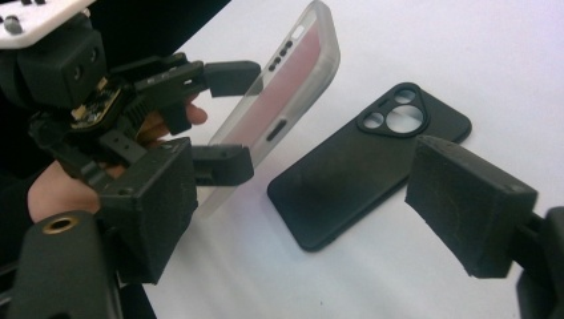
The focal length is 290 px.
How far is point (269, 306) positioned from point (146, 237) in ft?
0.578

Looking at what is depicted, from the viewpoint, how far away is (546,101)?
0.213 metres

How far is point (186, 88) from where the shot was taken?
205mm

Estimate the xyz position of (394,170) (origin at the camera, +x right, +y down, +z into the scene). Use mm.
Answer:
(87, 9, 222)

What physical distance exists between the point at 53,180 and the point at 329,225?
0.199m

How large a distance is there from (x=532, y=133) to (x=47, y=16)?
310 millimetres

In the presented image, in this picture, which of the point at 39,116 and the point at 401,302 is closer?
the point at 39,116

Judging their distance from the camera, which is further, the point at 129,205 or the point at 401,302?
the point at 401,302

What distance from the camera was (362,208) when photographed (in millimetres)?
217

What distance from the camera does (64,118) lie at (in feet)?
0.546

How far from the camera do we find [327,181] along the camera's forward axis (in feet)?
0.788

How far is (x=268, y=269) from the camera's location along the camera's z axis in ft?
0.765

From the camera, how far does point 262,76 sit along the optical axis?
0.658 ft

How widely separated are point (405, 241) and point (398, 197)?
0.034 meters

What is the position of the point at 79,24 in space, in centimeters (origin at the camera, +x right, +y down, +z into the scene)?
(-12.0, -8.0, 17.0)

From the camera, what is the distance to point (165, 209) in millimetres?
78

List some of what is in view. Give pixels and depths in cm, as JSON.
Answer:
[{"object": "black phone case", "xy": [359, 173], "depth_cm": 23.2}]

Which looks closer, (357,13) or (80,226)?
(80,226)
